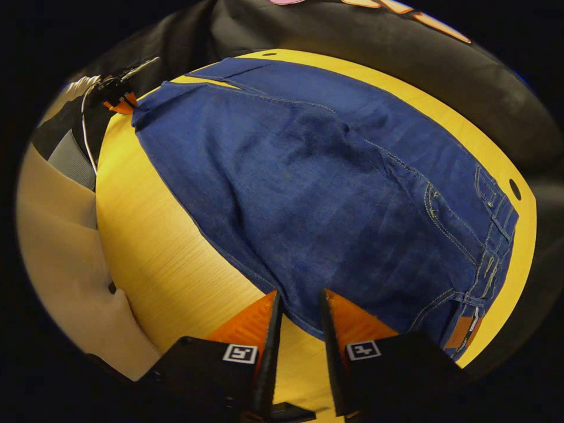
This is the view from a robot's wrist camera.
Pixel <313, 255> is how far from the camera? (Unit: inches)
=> Somewhere near 5.8 inches.
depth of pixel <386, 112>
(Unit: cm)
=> Roughly 20.6 centimeters from the viewpoint.
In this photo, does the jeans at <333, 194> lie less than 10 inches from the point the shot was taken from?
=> yes
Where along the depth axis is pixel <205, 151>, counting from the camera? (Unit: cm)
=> 20.3 centimeters from the camera.
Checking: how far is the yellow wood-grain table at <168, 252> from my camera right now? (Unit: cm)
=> Roughly 17.8 centimeters.
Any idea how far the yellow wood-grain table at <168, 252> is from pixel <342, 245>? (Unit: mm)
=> The distance is about 180 millimeters.
